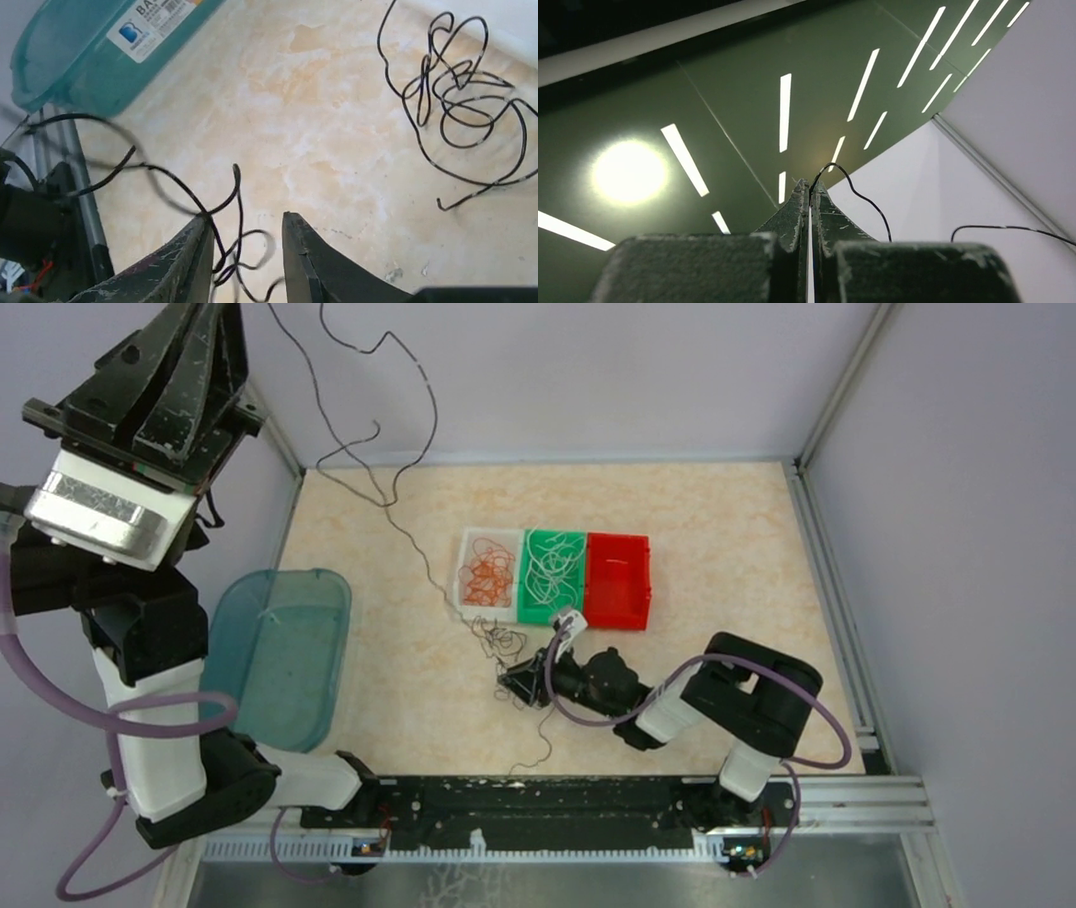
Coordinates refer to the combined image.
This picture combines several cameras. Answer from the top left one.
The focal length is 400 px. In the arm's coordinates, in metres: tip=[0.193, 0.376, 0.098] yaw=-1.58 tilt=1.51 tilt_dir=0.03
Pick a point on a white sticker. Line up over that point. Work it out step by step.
White sticker: at (163, 2)
Going straight down, the gripper lands at: (344, 287)
Error right in the picture ≈ -0.120 m
Error up in the picture ≈ 0.281 m
Picture right, in the arm's axes = (cos(yaw), sin(yaw)) = (cos(-1.58), sin(-1.58)) = (-0.009, -1.000)
Picture up, in the arm's axes = (-sin(yaw), cos(yaw)) = (1.000, -0.009)
Move = error right × picture right + error up × picture up = -0.120 × (-0.009, -1.000) + 0.281 × (1.000, -0.009) = (0.282, 0.117) m
Goal = tip + move = (0.193, 0.376) + (0.282, 0.117) = (0.475, 0.493) m
Length of the move = √(0.282² + 0.117²) = 0.305 m
Lined up already (within 0.02 m)? 0.305 ≥ 0.02, so no
